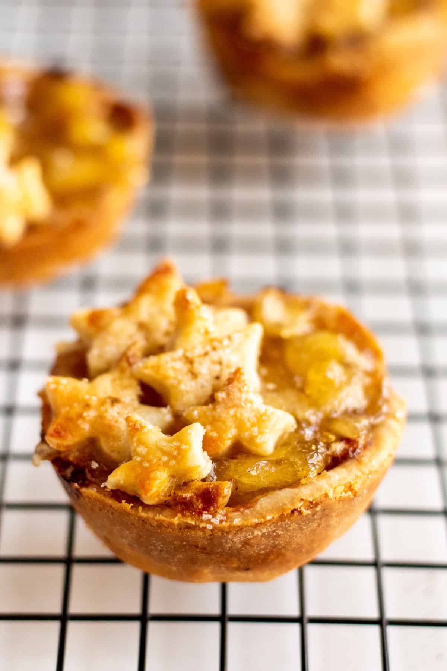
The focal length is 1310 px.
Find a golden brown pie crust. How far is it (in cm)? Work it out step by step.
Location: (238, 526)
Opposite edges: (90, 526), (372, 496)
Apparent span = √((372 − 90)² + (526 − 496)²) = 284 px
Actual span ≈ 5.7 cm
Distance from the camera = focal length × actual span / apparent span = 1310 × 5.7 / 284 = 26.3 cm
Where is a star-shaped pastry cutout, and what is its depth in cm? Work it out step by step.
Location: (202, 368)
Opposite edges: (150, 385), (260, 346)
Apparent span = √((260 − 150)² + (385 − 346)²) = 117 px
Actual span ≈ 2.4 cm
Distance from the camera = focal length × actual span / apparent span = 1310 × 2.4 / 117 = 26.9 cm
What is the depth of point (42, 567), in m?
0.307
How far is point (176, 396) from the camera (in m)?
0.271
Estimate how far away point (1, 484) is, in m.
0.324
